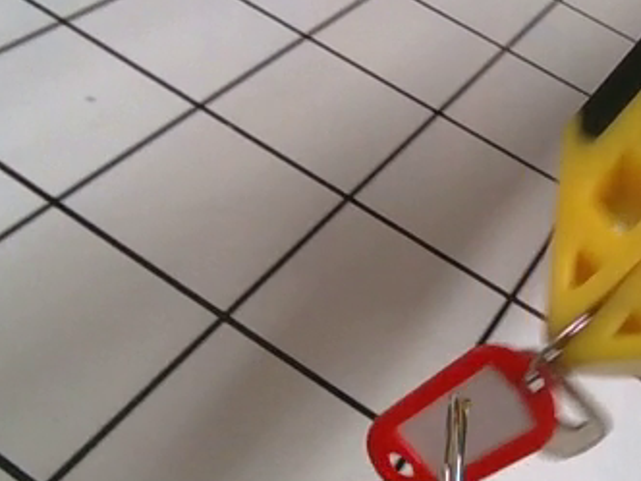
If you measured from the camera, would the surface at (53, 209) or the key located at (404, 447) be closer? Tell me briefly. The key located at (404, 447), I think.
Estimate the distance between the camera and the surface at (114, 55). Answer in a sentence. The camera is 0.453 m from the surface at (114, 55).
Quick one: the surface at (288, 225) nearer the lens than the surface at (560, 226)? No.
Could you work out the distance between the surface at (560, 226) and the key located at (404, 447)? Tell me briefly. 0.054 m
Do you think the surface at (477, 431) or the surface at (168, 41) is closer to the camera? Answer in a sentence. The nearer one is the surface at (477, 431).
